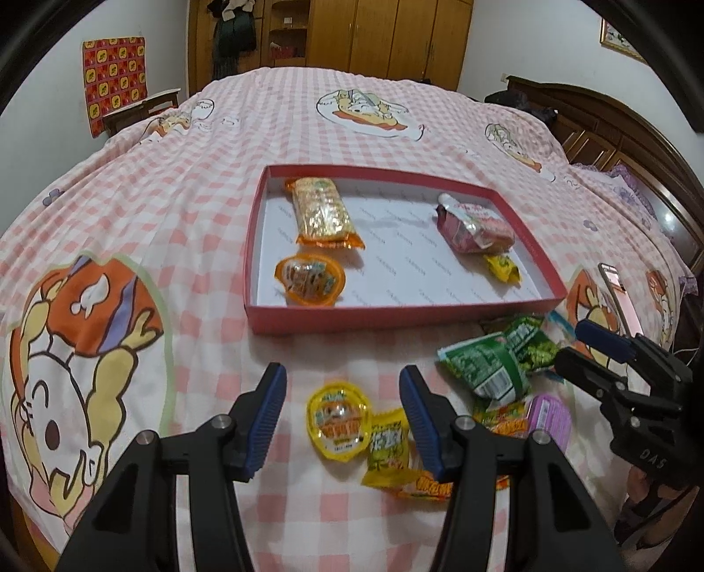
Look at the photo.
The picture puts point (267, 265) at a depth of twenty centimetres.
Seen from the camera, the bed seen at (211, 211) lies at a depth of twenty-two centimetres.
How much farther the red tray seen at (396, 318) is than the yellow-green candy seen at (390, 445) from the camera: four centimetres.
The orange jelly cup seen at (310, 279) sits eighteen centimetres from the camera.
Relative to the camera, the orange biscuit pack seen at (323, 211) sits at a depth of twenty-two centimetres.
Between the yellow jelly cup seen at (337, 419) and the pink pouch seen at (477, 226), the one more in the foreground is the yellow jelly cup.
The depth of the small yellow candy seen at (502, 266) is twenty-two centimetres.
